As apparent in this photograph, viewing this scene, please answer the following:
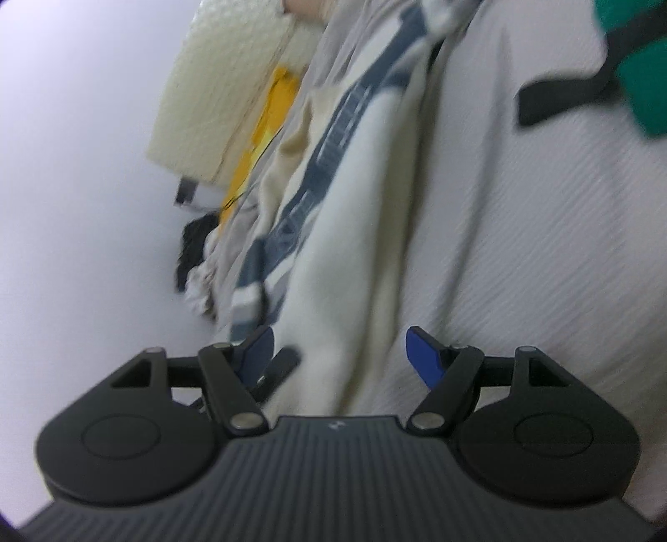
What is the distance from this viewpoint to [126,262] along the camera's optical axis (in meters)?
1.27

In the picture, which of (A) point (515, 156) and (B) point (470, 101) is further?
(B) point (470, 101)

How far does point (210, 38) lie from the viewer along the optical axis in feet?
2.70

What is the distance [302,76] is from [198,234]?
876mm

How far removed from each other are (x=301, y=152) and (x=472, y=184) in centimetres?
43.3

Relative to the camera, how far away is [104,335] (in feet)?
3.21

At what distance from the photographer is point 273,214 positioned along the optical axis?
57.8cm

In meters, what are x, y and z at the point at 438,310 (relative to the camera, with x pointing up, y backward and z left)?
(-0.032, -0.180, -0.059)

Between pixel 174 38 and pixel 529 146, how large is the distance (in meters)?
1.27

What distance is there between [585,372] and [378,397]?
5.56 inches

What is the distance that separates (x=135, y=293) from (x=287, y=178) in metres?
1.10

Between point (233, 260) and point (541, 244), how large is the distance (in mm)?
843

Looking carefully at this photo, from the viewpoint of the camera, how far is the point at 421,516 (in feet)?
0.11

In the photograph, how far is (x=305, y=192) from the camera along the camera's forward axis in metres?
0.47

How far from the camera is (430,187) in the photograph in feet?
0.71

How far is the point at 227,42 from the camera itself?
2.773 ft

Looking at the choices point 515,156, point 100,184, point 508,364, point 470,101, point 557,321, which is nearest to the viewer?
point 508,364

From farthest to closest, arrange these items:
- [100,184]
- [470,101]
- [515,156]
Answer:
[100,184] > [470,101] > [515,156]

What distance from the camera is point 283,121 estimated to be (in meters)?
0.77

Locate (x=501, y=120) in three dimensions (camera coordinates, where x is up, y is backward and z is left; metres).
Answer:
(0.093, -0.174, -0.108)

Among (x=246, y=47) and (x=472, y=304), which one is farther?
(x=246, y=47)

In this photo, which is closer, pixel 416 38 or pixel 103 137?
pixel 416 38

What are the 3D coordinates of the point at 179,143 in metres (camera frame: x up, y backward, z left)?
(0.477, -1.092, 0.672)
